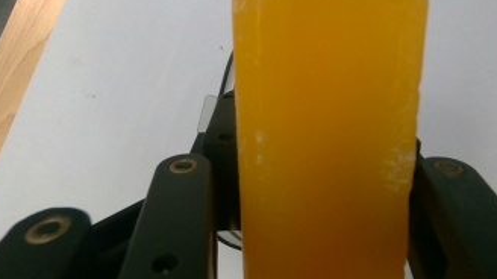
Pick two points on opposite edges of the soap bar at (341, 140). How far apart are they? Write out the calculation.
Actual size ≈ 3.9 cm
Endpoints: (238, 140), (415, 140)
Size in the image = 415 - 238 = 177 px
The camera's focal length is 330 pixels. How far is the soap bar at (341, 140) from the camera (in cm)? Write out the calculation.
Depth = focal length · actual size / size in the image = 330 · 3.9 / 177 = 7.3 cm
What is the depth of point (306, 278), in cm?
7.5
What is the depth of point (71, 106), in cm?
24.1
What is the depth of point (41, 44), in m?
0.263
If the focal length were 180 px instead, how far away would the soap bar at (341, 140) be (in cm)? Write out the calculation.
Depth = focal length · actual size / size in the image = 180 · 3.9 / 177 = 4.0 cm
